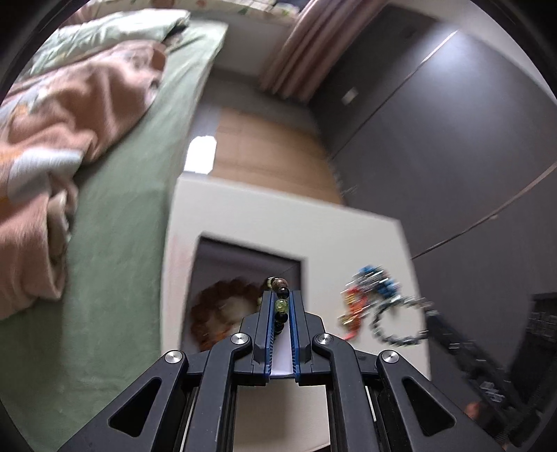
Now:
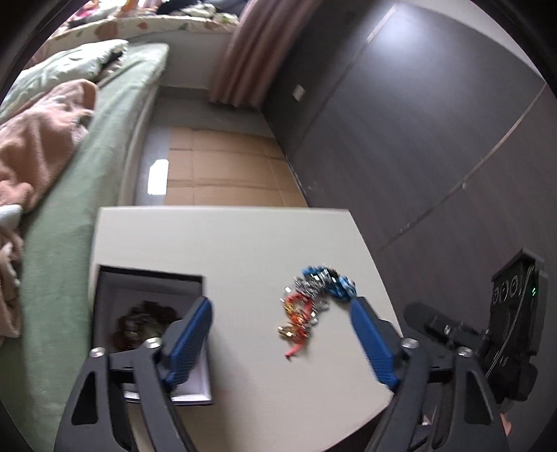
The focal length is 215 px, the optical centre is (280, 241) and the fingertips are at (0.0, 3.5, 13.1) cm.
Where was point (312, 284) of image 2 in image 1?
[367, 282]
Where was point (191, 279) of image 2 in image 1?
[279, 260]
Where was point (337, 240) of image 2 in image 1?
[387, 246]
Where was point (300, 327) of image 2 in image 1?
[356, 317]
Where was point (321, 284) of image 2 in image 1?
[374, 283]
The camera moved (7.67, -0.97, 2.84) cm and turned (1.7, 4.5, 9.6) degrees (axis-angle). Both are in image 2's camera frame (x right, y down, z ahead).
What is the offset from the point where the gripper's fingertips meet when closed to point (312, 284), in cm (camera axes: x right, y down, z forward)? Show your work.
In image 1: (367, 282)
Lens distortion: too large to triangulate
Estimated depth: about 28.9 cm
Right of the camera: about 4.4 cm
Down from the camera: about 6.0 cm
Offset = (right, down, depth) - fingertips = (4.4, 6.0, 28.9) - (0.0, 3.5, 13.1) = (4.4, 2.5, 15.8) cm
Between the fingers? no
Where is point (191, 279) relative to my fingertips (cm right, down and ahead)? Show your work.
In image 1: (279, 260)
Lens distortion: too large to triangulate
Estimated depth: about 17.8 cm
Right of the camera: about -7.9 cm
Down from the camera: about 3.4 cm
Offset = (right, down, depth) - fingertips = (-7.9, 3.4, 17.8) - (0.0, 3.5, 13.1) = (-7.9, -0.1, 4.7) cm
Between the fingers? no
